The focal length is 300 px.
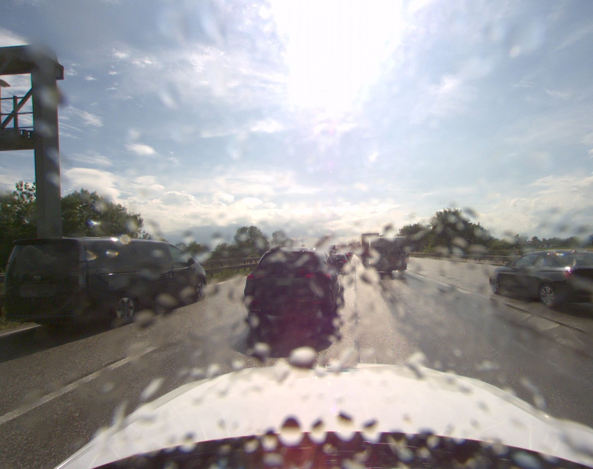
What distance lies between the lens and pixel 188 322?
7.04 m

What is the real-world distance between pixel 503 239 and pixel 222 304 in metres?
49.5

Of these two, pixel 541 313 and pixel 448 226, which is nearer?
pixel 541 313

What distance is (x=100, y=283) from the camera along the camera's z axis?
6.49m

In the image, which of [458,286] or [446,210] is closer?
[458,286]

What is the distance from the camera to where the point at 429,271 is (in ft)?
62.6

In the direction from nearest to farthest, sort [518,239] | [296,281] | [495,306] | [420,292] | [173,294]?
[296,281] < [495,306] < [173,294] < [420,292] < [518,239]

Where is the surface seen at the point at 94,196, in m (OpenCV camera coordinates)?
(-23.98, -4.41, 39.83)

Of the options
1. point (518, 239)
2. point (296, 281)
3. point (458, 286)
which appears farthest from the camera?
point (518, 239)

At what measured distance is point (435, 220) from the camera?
5519cm

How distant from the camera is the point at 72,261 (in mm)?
6216

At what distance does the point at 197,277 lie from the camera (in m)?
9.98

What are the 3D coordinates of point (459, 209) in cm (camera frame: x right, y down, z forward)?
(3027, -446, 5268)

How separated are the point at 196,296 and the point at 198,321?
3061 millimetres

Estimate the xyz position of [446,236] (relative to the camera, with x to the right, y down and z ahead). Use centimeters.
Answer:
(2829, 47, 5336)

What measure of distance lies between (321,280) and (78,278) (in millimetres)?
4586

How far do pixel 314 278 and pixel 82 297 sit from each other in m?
4.45

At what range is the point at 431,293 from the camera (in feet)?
32.2

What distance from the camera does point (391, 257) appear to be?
1695 cm

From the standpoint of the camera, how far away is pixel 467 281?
513 inches

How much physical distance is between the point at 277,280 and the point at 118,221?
147 ft

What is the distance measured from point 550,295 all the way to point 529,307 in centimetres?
52

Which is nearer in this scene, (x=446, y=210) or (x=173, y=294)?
(x=173, y=294)
